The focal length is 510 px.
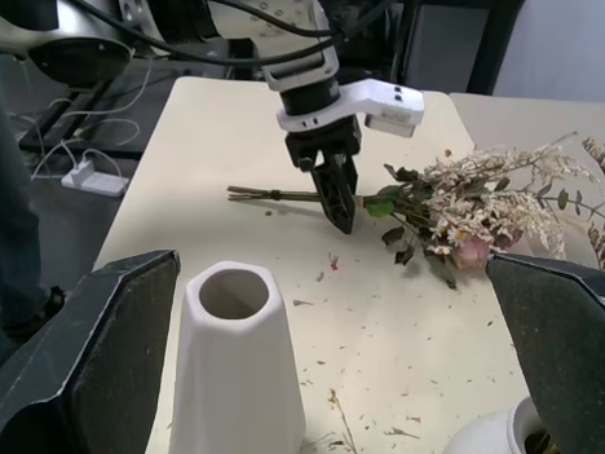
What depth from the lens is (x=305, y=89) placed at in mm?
403

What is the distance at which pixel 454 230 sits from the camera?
1.357 ft

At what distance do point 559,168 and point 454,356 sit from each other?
19.0 centimetres

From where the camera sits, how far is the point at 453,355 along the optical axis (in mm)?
372

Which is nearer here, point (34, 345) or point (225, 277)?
point (34, 345)

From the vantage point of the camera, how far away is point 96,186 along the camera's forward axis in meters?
1.647

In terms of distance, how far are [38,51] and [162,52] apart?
8.5 cm

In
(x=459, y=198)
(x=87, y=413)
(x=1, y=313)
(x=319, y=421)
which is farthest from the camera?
(x=1, y=313)

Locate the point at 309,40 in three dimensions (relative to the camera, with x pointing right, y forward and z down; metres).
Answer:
(0.005, 0.372, -0.136)

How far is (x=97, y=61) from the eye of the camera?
0.367 metres

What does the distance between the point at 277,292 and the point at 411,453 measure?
16.4 centimetres

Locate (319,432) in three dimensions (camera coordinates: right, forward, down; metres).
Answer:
(0.011, 0.315, 0.125)

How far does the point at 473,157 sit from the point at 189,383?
12.96 inches

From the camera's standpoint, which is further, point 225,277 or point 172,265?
point 225,277

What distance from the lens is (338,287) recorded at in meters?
0.417

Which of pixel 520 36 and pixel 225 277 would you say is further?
pixel 520 36

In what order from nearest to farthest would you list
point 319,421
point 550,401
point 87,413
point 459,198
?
point 87,413 → point 550,401 → point 319,421 → point 459,198

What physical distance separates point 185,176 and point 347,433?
1.041ft

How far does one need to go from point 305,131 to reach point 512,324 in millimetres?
341

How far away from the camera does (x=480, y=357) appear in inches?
14.70

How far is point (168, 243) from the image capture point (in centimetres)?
44.7

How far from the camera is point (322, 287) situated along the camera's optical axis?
416 millimetres

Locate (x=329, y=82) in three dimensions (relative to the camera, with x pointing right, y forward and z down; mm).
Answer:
(21, 403, -114)
